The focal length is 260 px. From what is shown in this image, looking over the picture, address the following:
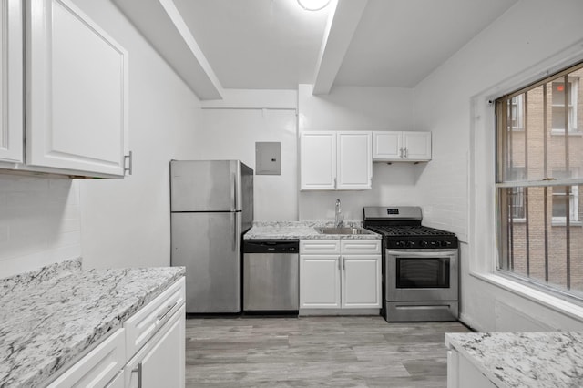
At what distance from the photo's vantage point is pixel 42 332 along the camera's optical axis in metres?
0.81

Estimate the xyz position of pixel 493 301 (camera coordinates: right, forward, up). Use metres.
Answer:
(1.78, 2.29, -0.95)

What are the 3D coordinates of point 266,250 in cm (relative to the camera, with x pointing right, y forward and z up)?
(-28, 288, -63)

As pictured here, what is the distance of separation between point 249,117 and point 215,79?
67 centimetres

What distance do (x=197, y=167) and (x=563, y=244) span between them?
3165 millimetres

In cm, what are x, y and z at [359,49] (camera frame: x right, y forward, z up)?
(70, 266, 148)

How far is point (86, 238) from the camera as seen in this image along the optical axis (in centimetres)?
160

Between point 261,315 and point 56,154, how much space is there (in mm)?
2455

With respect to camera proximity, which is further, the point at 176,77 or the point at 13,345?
the point at 176,77

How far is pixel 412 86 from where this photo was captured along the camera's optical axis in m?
3.59

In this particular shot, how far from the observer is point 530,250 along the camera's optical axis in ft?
6.97

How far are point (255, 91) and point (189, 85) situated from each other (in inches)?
35.2

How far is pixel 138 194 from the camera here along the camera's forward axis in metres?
2.15

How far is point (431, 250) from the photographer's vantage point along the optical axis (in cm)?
275

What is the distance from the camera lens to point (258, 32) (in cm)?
239

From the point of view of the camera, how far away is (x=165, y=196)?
8.75 feet

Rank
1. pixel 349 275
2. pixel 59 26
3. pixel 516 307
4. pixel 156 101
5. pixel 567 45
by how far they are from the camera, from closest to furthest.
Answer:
pixel 59 26 → pixel 567 45 → pixel 516 307 → pixel 156 101 → pixel 349 275

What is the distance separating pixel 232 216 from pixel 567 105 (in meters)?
2.88

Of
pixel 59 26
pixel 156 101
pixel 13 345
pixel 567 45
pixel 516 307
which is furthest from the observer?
pixel 156 101

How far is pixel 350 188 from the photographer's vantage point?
327 centimetres

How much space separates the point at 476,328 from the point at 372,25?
297 cm

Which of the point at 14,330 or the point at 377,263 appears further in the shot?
the point at 377,263

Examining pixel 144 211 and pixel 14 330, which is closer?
pixel 14 330
